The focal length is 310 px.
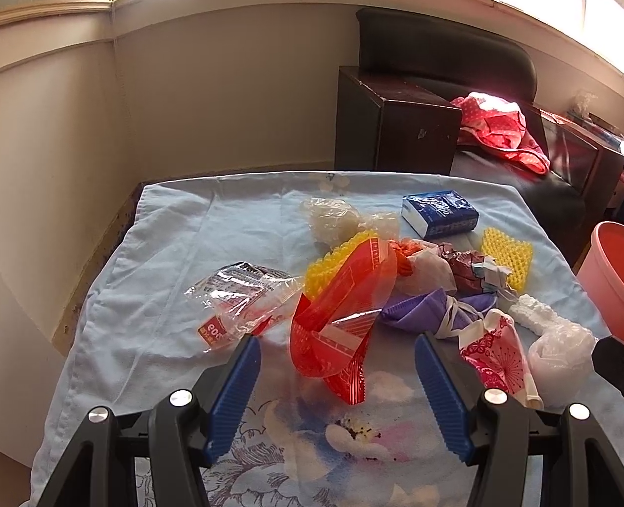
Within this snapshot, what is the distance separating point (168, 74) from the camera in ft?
3.26

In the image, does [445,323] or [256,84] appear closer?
[445,323]

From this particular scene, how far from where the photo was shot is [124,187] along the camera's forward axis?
116.2 cm

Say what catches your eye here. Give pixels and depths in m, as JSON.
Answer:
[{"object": "red plastic bag", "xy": [342, 316], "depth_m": 0.155}]

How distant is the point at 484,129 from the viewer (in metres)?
0.83

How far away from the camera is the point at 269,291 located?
0.19m

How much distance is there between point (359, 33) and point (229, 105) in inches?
23.81

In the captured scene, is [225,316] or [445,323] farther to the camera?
[445,323]

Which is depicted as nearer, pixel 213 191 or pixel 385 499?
pixel 385 499

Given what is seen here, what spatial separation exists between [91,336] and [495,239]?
40.0 cm

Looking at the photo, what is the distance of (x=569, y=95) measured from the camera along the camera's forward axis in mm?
1132

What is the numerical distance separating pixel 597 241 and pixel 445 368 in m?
0.33

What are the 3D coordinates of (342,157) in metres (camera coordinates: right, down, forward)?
(0.110, -0.366, 1.114)

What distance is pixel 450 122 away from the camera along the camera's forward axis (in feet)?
1.84

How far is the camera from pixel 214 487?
5.26 inches

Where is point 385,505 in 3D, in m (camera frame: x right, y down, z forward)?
(0.038, 0.142, 0.125)

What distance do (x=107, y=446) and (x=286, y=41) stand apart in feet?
4.19

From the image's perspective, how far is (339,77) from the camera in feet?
3.61
